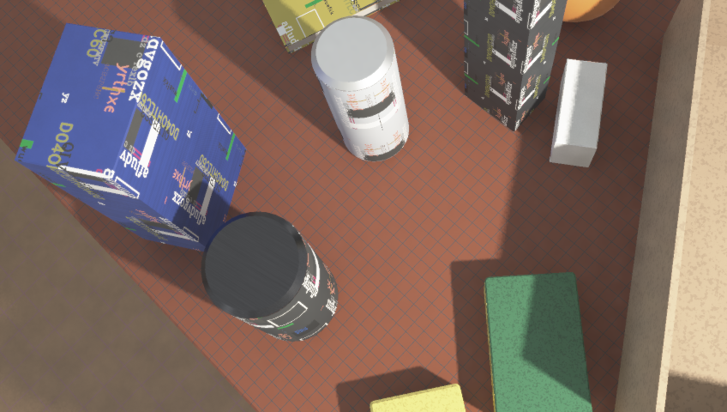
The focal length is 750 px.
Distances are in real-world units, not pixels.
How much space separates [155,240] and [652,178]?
1.229 ft

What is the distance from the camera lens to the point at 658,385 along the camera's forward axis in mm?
399

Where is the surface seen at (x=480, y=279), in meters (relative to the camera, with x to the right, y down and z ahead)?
(0.086, 0.054, 0.549)

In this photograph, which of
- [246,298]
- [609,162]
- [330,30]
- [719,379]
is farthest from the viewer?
[609,162]

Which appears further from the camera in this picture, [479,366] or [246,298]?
[479,366]

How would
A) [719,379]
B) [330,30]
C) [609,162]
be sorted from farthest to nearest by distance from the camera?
1. [609,162]
2. [719,379]
3. [330,30]

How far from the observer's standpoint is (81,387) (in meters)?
1.47

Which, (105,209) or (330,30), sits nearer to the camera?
(330,30)

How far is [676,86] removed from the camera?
49.6 centimetres

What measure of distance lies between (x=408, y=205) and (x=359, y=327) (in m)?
0.10

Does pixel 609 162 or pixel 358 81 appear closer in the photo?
pixel 358 81

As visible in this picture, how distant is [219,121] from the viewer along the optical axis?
0.54 metres

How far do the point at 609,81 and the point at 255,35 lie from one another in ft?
0.96

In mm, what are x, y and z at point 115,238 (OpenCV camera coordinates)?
(-198, 26, 597)

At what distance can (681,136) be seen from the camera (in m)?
0.45

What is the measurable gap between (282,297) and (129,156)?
11.9 cm

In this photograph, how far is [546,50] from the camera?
491 mm

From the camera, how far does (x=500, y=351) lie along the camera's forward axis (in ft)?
1.64

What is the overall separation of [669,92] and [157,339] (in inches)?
46.83

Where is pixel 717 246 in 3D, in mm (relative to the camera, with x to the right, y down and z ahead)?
(251, 29, 530)

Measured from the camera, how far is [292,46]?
620 mm

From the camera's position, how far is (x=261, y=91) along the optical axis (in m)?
0.62

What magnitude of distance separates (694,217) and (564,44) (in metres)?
0.17
